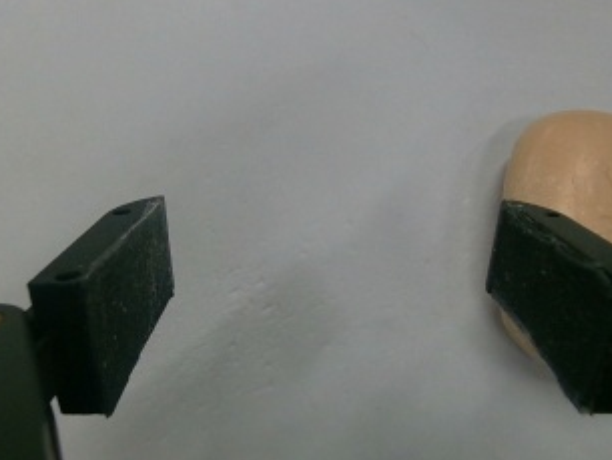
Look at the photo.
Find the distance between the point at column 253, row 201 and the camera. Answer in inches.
6.3 in
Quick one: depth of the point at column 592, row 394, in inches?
2.9 in
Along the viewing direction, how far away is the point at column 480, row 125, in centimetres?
17.5 cm
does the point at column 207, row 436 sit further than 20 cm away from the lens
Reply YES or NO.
NO
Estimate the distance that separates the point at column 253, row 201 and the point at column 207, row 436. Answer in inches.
3.1 in
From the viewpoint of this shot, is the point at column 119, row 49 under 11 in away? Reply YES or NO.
YES
